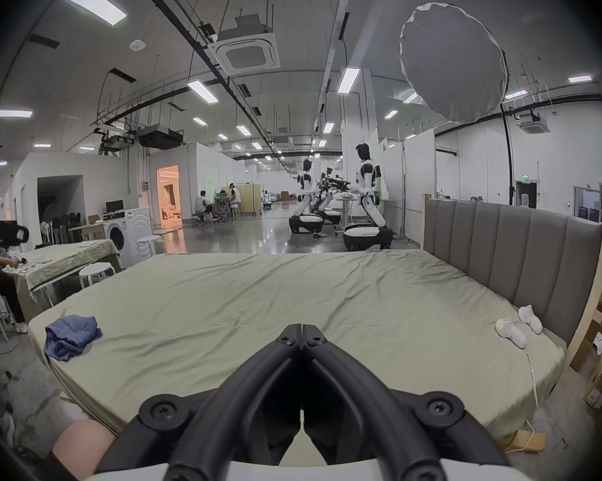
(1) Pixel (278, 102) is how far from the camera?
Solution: about 24.0 feet
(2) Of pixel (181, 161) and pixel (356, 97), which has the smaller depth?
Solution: pixel (356, 97)
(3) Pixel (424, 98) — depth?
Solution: about 3.5 feet
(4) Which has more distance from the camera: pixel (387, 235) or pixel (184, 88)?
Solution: pixel (184, 88)
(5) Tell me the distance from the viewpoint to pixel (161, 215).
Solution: about 23.0 feet
